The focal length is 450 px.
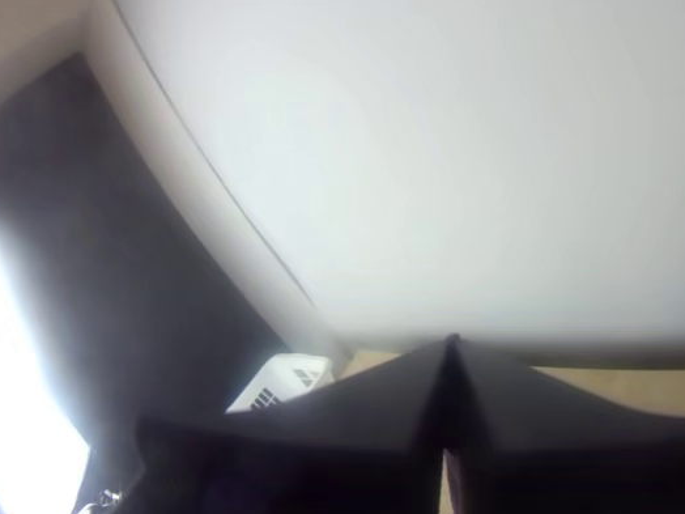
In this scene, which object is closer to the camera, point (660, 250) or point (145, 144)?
point (660, 250)

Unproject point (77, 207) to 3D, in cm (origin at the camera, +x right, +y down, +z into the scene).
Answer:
(-109.5, -17.7, 158.8)

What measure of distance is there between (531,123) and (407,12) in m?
0.23

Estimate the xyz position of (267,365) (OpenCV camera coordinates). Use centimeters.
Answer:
(-24.0, 32.9, 134.5)

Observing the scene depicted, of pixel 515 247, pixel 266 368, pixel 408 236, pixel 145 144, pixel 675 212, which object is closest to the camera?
pixel 675 212

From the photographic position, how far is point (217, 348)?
181.9cm

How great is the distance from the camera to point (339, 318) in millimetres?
1326

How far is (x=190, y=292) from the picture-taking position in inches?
70.84

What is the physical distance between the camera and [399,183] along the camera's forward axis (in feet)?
2.56

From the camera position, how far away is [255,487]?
43 millimetres

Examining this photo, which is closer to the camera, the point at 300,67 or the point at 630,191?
the point at 630,191

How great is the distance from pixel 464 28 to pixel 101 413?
1.76 meters

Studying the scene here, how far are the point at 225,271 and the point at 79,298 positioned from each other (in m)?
0.64

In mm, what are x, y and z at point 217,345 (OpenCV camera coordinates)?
(-538, 369, 1824)

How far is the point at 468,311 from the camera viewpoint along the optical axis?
2.927ft

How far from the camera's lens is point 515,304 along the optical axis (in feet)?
2.57

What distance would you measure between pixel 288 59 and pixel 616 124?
1.854ft

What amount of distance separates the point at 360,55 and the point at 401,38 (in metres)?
0.09

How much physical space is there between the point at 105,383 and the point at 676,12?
1930mm

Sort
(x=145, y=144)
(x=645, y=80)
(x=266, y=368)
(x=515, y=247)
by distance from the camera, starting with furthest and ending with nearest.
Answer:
(x=145, y=144) > (x=266, y=368) > (x=515, y=247) > (x=645, y=80)

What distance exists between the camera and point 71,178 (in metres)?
1.58

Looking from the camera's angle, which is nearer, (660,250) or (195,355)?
(660,250)

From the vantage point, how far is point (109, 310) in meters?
1.61
